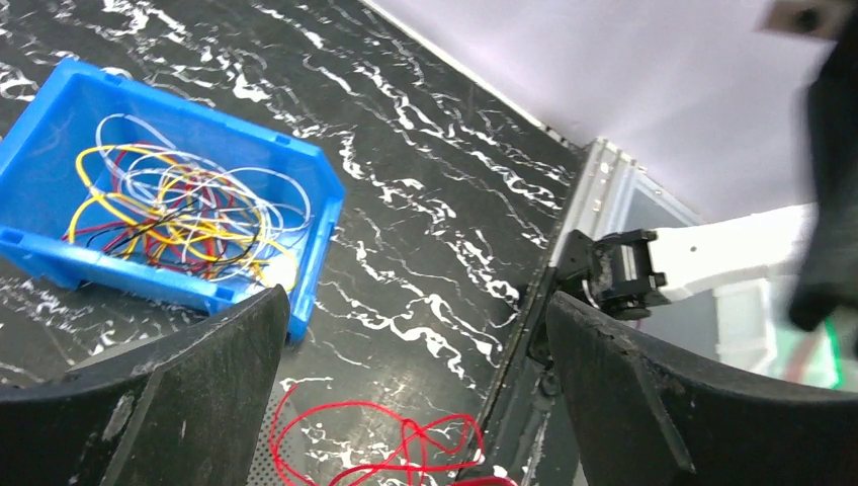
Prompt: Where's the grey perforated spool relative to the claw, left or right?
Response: left

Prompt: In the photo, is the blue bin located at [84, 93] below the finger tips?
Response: no

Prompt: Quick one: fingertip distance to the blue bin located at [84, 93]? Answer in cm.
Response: 35.9

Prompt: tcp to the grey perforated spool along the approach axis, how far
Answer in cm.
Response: 2.6

